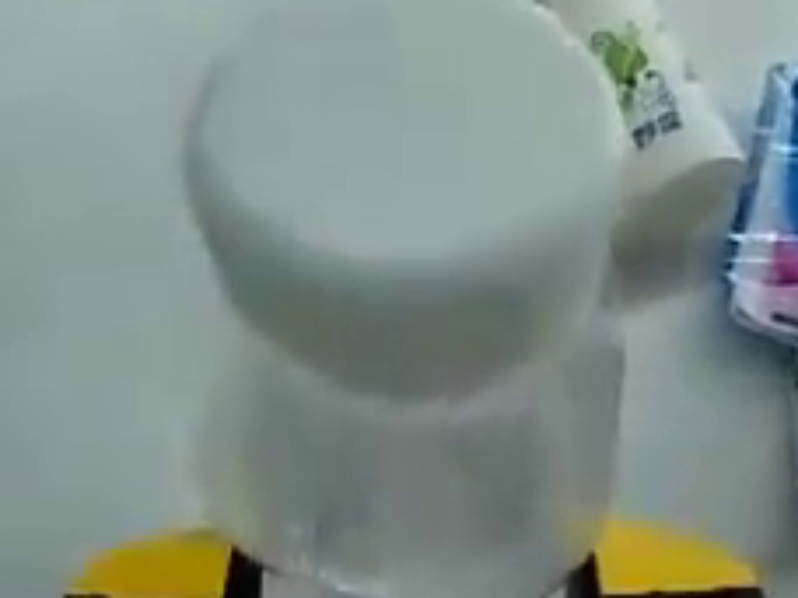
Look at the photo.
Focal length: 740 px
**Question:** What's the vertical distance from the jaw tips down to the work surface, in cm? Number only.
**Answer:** 8

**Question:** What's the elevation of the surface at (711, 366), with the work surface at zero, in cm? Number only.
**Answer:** 0

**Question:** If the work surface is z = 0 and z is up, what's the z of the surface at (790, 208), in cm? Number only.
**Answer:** 2

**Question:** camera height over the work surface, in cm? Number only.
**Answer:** 21

